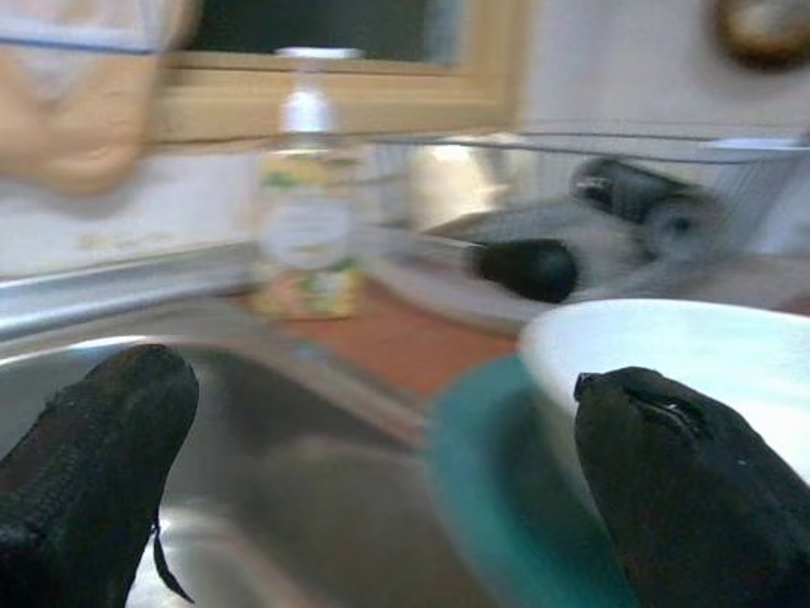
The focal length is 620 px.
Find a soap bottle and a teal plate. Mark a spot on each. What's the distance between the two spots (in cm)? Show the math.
Soap bottle: pixel (308, 207), depth ≈ 42.1 cm
Teal plate: pixel (533, 545), depth ≈ 17.3 cm
Gap across the image ≈ 16.4 cm
Depth gap = 42.1 - 17.3 = 24.8 cm
Total distance = √(gap across the image² + depth gap²) = √(16.4² + 24.8²) = 29.7 cm
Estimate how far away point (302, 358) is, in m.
0.38
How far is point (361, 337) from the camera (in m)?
0.42
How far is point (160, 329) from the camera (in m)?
0.42
